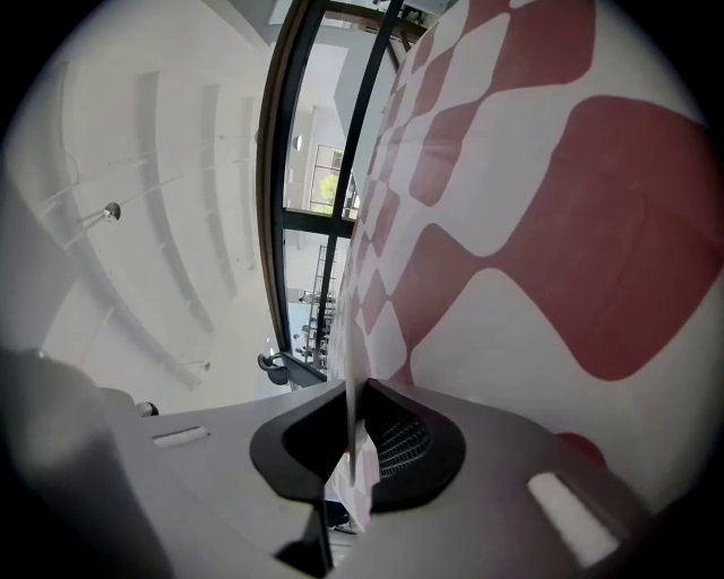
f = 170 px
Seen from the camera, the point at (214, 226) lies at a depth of 3168mm.
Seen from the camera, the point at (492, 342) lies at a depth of 63mm.
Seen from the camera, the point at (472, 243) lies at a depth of 79mm.
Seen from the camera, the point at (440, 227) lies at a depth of 106mm.
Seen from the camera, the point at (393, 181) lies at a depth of 196mm.
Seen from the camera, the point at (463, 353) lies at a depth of 78mm.
